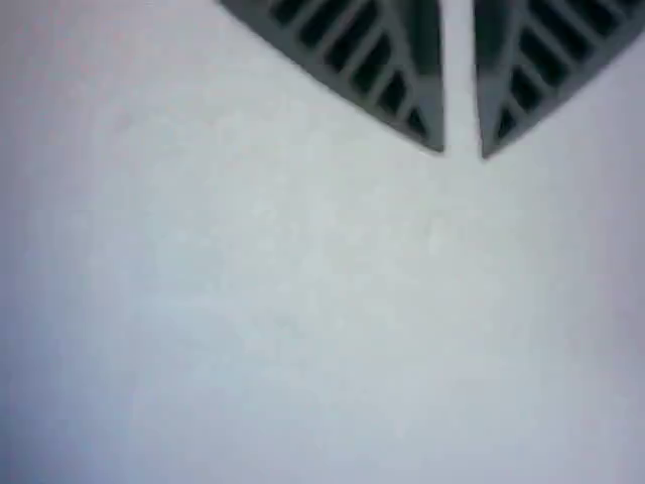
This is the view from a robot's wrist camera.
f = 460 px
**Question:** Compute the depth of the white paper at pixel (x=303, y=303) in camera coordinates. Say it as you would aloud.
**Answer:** Twenty-four centimetres

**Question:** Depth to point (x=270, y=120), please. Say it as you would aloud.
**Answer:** Twenty-four centimetres

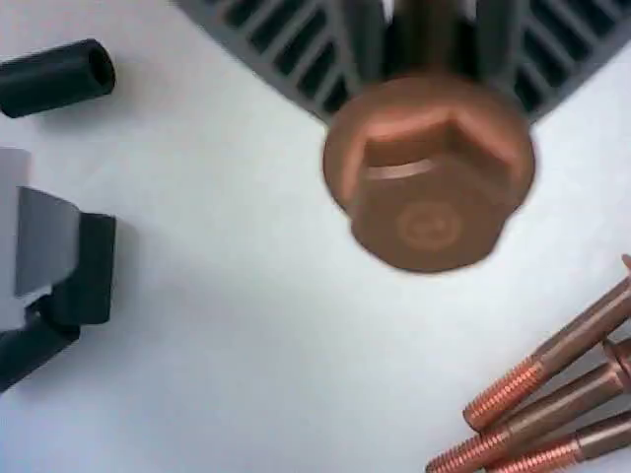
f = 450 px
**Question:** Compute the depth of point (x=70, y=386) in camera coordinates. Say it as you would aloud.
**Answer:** Twenty-seven centimetres

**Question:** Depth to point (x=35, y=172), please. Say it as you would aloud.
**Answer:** Twenty-six centimetres

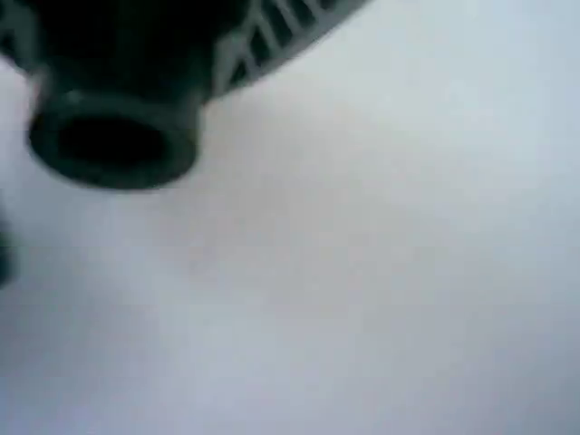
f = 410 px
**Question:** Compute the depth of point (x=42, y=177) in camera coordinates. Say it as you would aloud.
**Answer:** Sixteen centimetres

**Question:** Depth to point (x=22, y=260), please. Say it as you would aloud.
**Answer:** Eighteen centimetres

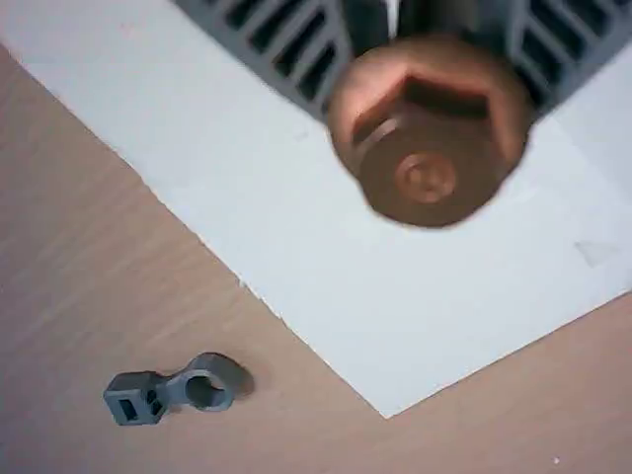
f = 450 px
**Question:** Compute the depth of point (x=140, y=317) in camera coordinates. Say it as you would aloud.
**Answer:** Twenty-five centimetres

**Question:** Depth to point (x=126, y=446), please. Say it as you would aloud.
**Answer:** Twenty-eight centimetres

